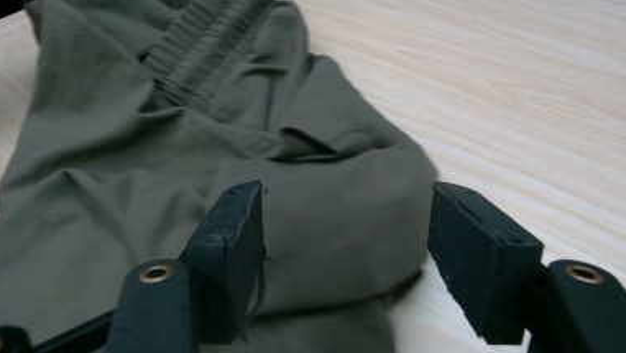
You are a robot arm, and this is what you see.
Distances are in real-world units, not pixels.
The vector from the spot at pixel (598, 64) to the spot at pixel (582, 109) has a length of 0.052 m.
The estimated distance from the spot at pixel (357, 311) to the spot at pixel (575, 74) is 0.228 m.
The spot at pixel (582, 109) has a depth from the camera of 0.216 m.
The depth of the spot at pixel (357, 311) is 0.123 m.
